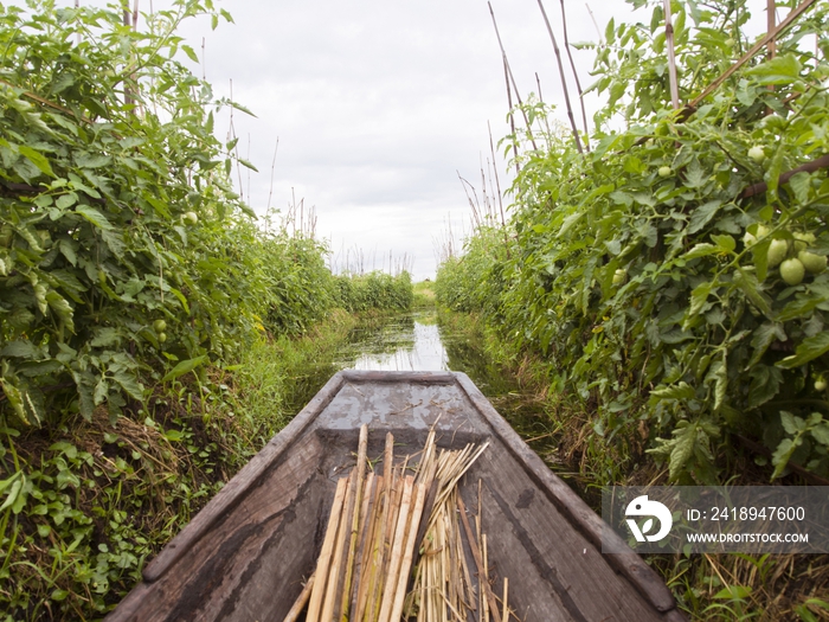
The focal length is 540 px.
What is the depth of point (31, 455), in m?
1.091
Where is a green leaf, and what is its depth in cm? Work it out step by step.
Location: (777, 70)
Opposite edges: (746, 74), (802, 65)
Size in the image = sqrt((802 - 746)^2 + (74 - 65)^2) = 57 px
Physical size ≈ 7.7 cm
Depth = focal length * physical size / size in the image = 540 * 7.7 / 57 = 72.9 cm
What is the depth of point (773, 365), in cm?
87.6
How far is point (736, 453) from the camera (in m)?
1.046
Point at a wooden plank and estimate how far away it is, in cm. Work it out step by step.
Location: (571, 502)
Opposite edges: (455, 374), (670, 609)
Size in the image = sqrt((670 - 455)^2 + (609 - 374)^2) = 319 px
Physical size ≈ 60.3 cm
Depth = focal length * physical size / size in the image = 540 * 60.3 / 319 = 102.1 cm
